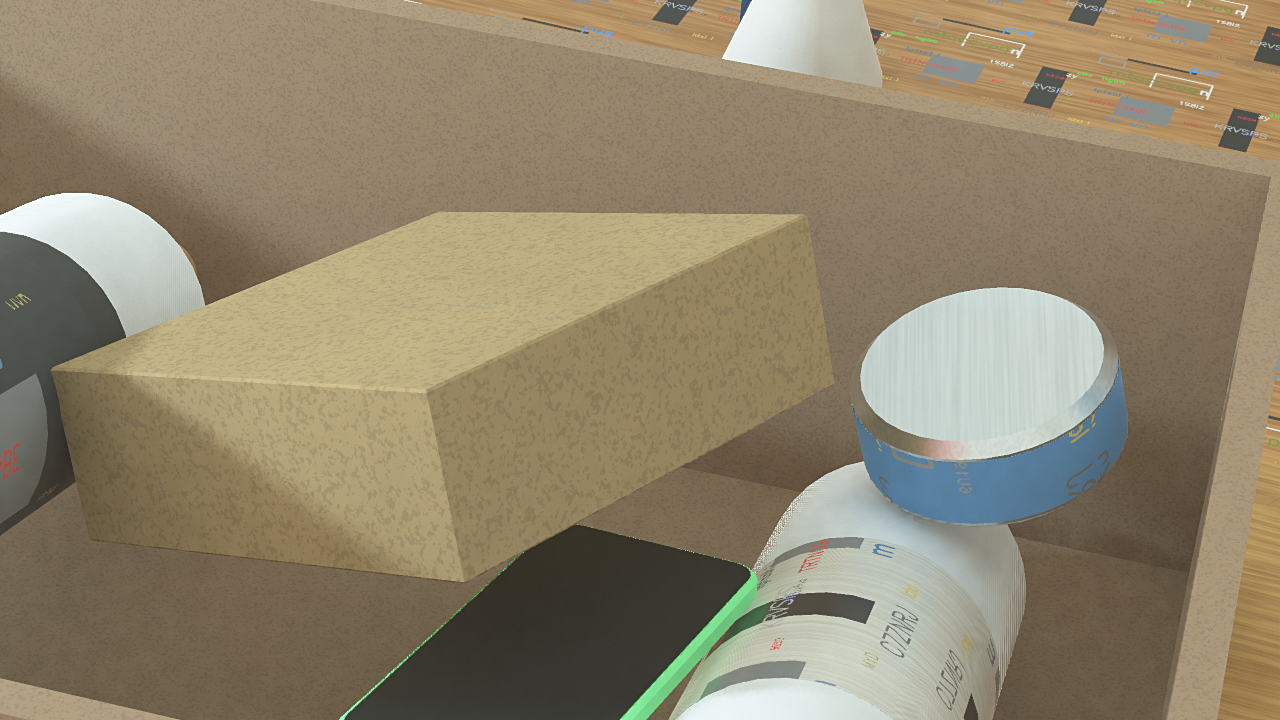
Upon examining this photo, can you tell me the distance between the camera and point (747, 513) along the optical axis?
1.127 metres

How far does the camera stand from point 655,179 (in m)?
1.084

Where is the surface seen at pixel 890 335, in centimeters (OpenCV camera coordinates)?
(8.0, -0.8, 98.3)

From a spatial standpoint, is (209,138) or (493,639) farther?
(209,138)

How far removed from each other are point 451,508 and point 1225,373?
14.05 inches

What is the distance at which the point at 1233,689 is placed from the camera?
1064mm

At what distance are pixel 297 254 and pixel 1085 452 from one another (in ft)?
1.112

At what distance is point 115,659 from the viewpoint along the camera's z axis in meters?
1.034

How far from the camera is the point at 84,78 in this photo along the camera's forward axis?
1125mm

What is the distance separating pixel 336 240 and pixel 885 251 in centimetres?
20.7

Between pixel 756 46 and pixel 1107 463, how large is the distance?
236mm

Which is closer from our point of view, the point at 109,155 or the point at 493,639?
the point at 493,639

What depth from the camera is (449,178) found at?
43.57 inches

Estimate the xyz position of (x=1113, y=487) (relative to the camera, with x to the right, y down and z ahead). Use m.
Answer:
(0.171, 0.046, 1.103)

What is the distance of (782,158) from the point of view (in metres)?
1.066

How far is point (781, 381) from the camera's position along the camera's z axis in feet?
3.037

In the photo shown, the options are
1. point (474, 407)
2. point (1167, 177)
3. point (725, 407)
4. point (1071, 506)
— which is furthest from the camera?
point (1071, 506)

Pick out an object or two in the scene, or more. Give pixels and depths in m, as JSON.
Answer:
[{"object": "can", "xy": [990, 407], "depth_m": 0.943}]
